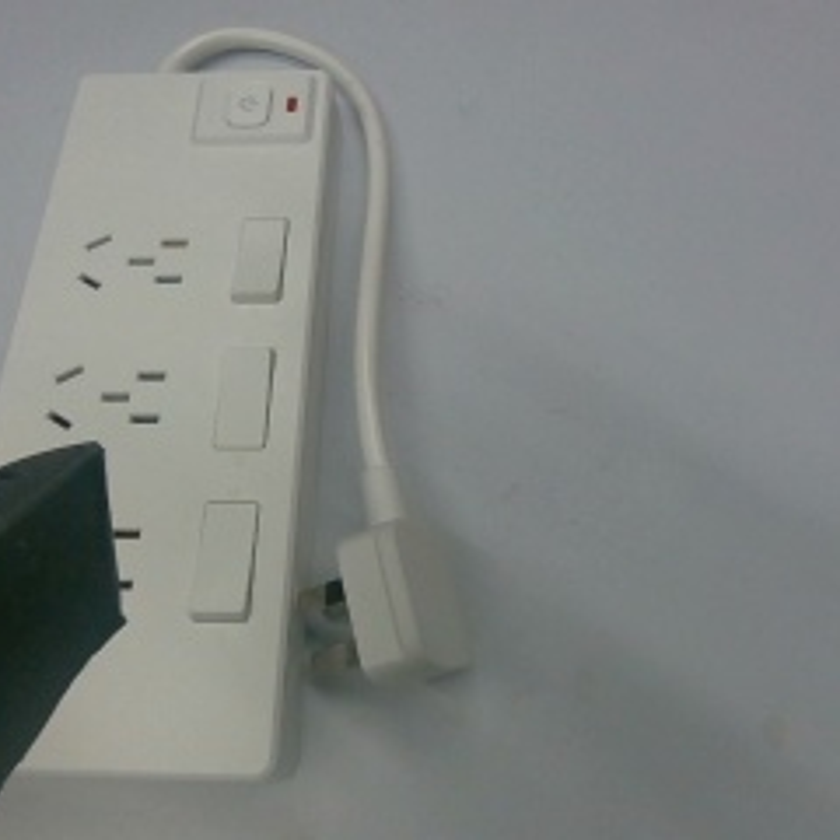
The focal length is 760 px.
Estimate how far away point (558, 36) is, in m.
0.29
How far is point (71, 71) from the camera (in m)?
0.29
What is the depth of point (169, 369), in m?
0.21
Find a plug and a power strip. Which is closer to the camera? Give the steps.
Plug: pixel (383, 614), depth: about 17.1 cm
Power strip: pixel (162, 362), depth: about 21.0 cm
Compare the depths: 17.1 < 21.0
Closer to the camera: plug
